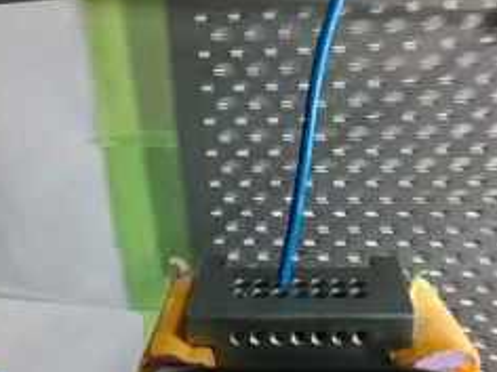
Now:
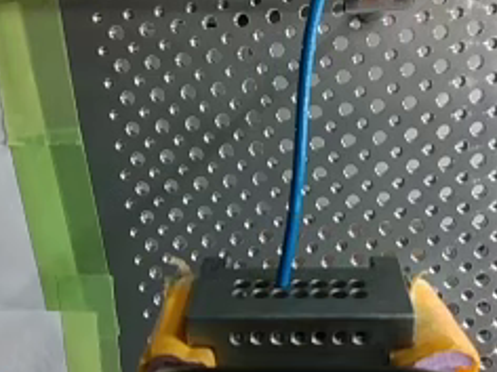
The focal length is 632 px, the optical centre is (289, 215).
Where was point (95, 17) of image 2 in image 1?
[199, 17]
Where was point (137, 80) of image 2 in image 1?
[238, 87]
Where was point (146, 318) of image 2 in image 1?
hidden
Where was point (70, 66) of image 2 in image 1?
[169, 66]
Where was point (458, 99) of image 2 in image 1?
out of view
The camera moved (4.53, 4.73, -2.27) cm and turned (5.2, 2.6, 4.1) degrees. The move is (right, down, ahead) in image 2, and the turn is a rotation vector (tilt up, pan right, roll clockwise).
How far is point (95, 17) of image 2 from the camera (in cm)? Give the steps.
Match in image 1: (199, 17)
Lens distortion: small
Without the rotation = (199, 17) rotated by (-5.2, -2.6, -4.1) degrees = (160, 85)
Parallax in y = 85 - 17 = 68 px
Pixels from centre = 85 - 215 = -130 px
Depth = (focal length × move down - pixels from centre × move ahead) / parallax = (632 × 4.73 - (-130) × (-2.27)) / 68 = (2989.36 - 295.1) / 68 = 2694.26 / 68 = 39.6 cm
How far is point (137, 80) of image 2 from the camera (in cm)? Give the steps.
Match in image 1: (238, 87)
Lens distortion: small
Without the rotation = (238, 87) rotated by (-5.2, -2.6, -4.1) degrees = (203, 150)
Parallax in y = 150 - 80 = 70 px
Pixels from centre = 150 - 215 = -65 px
Depth = (focal length × move down - pixels from centre × move ahead) / parallax = (632 × 4.73 - (-65) × (-2.27)) / 70 = (2989.36 - 147.55) / 70 = 2841.81 / 70 = 40.6 cm
